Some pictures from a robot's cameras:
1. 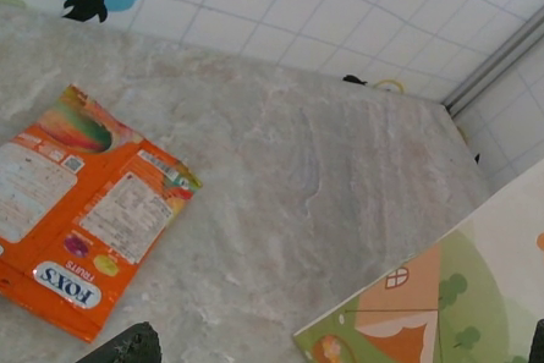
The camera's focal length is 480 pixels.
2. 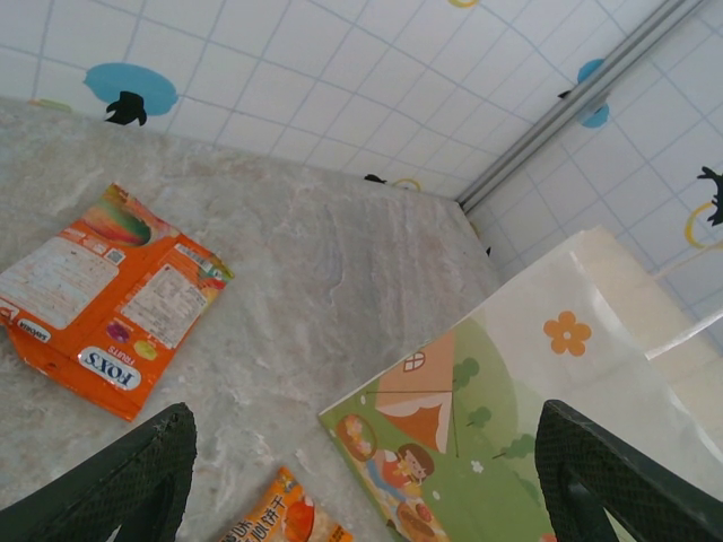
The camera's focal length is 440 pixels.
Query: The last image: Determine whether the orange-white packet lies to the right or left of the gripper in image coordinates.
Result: left
